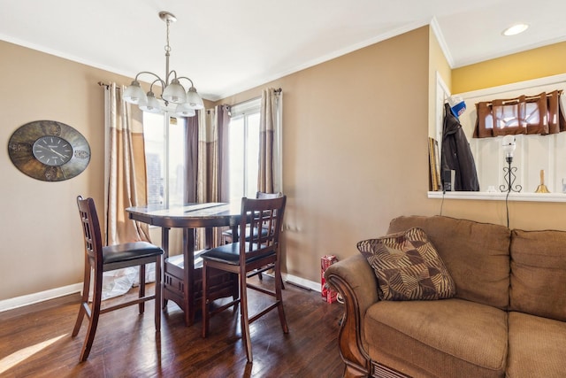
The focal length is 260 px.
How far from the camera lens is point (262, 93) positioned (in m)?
3.27

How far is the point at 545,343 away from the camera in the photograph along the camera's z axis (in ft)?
3.82

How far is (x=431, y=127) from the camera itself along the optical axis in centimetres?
220

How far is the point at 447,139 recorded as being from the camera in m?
2.43

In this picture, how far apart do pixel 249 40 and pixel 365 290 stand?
239cm

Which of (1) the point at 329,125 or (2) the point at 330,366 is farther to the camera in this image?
(1) the point at 329,125

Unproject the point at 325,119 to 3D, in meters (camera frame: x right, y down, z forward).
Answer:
(0.45, -0.75, 2.79)

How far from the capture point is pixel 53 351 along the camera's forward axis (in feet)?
5.87

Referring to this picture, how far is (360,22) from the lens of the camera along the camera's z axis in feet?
7.23

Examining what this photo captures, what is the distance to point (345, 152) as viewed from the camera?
8.64ft

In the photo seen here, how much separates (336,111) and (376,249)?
5.14 ft

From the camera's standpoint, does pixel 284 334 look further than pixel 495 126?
No

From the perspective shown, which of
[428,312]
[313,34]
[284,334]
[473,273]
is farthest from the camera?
[313,34]

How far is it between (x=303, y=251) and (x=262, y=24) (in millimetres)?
2297

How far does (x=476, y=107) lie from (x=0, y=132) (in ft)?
15.4

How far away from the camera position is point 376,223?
7.97ft

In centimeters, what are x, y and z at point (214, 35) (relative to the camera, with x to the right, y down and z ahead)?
(-64, -142, 241)

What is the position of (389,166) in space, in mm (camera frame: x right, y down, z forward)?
(968, -201, 2355)

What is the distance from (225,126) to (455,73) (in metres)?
2.96

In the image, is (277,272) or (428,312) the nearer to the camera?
(428,312)

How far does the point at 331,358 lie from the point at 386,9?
2.61 meters

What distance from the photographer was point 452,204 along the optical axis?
2.05 meters

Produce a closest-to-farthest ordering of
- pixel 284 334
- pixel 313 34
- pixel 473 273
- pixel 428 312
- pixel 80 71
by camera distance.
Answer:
pixel 428 312, pixel 473 273, pixel 284 334, pixel 313 34, pixel 80 71
